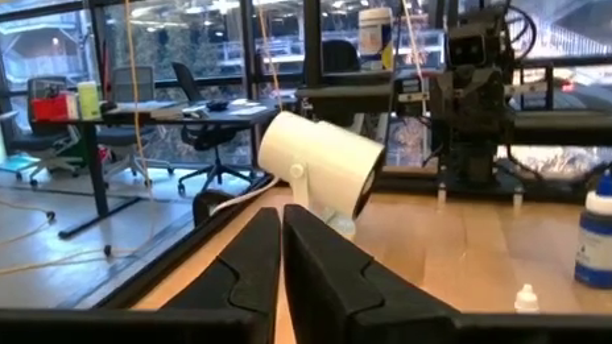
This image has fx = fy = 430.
Question: The large white cylinder at [338, 156] sits on which side of the fingers, left or right?
Answer: Right.

Question: What is the distance between the camera and the large white cylinder at [338, 156]?
Answer: ~0.541 meters.

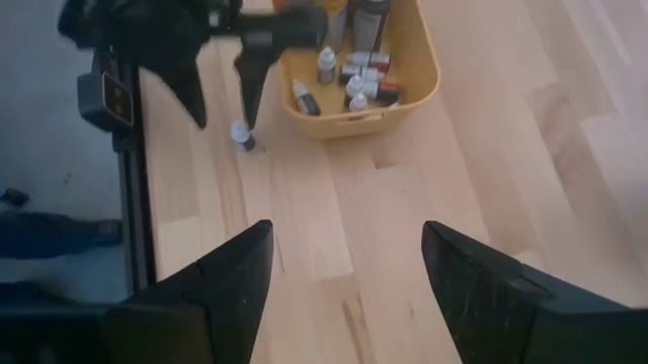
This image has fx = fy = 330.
Question: The yellow tray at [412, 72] sits on which side of the fingers, left or right?
Answer: Right.

Question: What is the distance between the camera and the yellow tray?
Answer: ~0.333 meters.

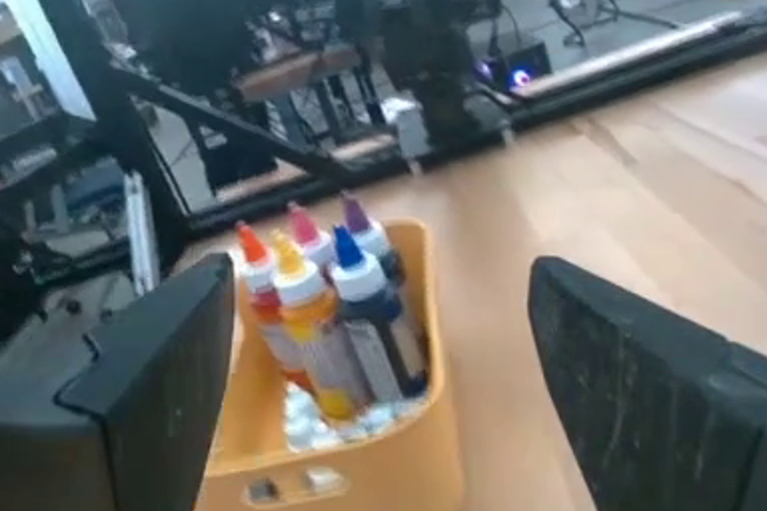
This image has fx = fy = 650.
Question: The yellow tray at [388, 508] sits on which side of the fingers, left or right?
Answer: Right.

Question: What is the distance between the camera and the yellow tray?
Answer: ~0.269 meters.

